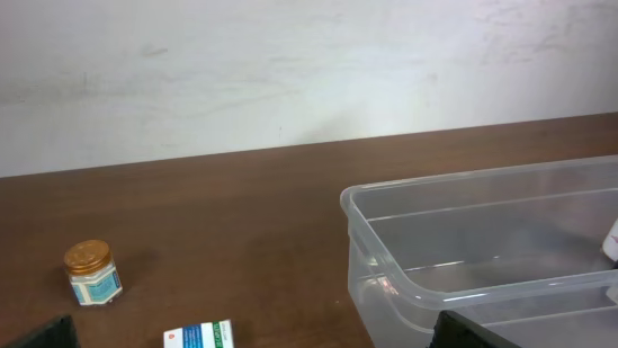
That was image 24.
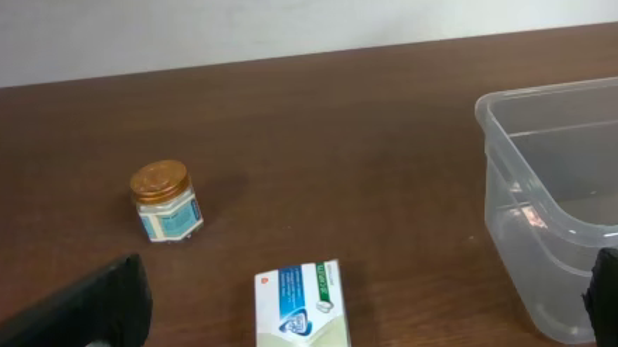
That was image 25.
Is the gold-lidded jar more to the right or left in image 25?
left
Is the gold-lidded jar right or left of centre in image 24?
left
